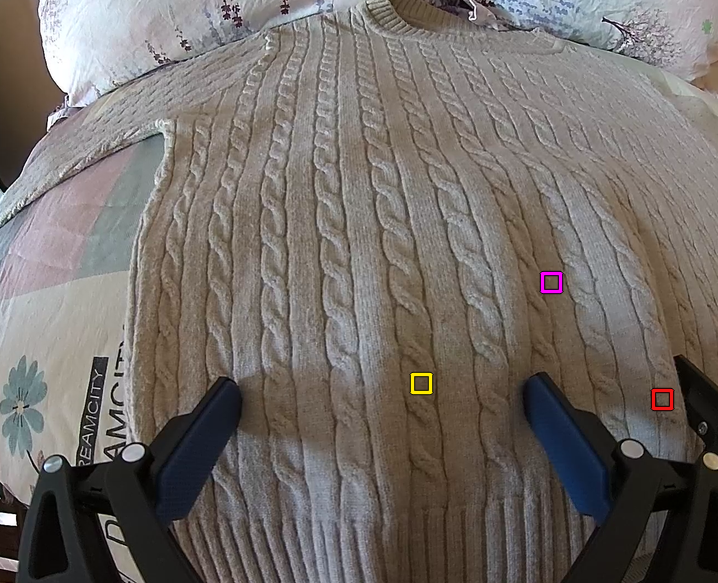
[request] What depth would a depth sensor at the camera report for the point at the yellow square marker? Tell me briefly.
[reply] Maybe 4.0 inches.
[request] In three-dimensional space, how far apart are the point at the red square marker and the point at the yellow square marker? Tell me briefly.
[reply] 3.1 inches or so.
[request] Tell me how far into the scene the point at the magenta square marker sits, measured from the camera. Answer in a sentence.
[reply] The point at the magenta square marker sits about 4.6 inches away.
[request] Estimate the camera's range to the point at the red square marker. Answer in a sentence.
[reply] Its depth is about 3.5 inches.
